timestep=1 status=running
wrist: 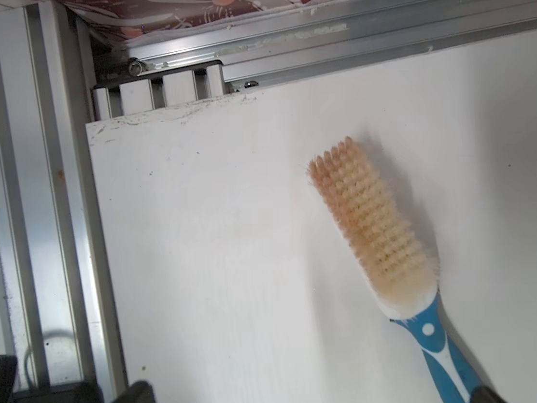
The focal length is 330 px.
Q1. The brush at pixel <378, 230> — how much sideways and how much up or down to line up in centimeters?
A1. right 3.2 cm and up 0.9 cm

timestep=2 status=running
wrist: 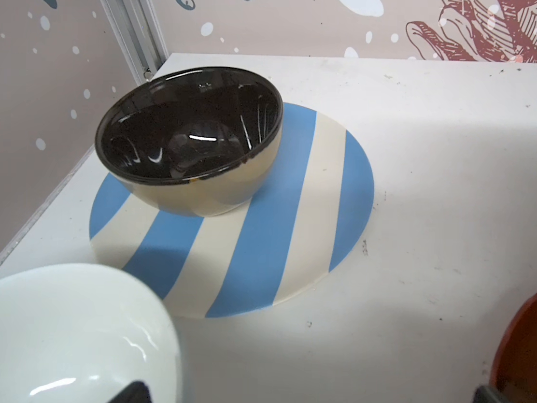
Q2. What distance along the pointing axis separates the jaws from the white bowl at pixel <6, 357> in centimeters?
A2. ~2.9 cm

